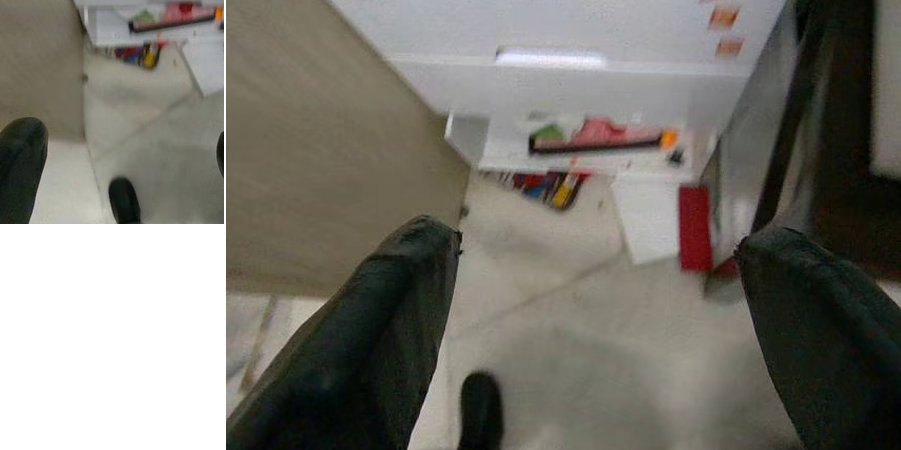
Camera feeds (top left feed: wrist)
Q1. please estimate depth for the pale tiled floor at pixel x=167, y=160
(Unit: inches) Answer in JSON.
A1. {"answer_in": 26.7}

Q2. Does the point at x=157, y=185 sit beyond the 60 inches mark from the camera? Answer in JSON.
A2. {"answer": false}

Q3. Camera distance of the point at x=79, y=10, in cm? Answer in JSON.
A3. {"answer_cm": 55.0}

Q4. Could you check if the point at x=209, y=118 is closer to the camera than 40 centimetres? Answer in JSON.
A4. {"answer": false}

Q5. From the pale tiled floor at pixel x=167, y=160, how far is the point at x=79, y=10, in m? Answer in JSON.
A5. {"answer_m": 0.408}

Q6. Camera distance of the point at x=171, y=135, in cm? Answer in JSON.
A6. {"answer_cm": 68.6}

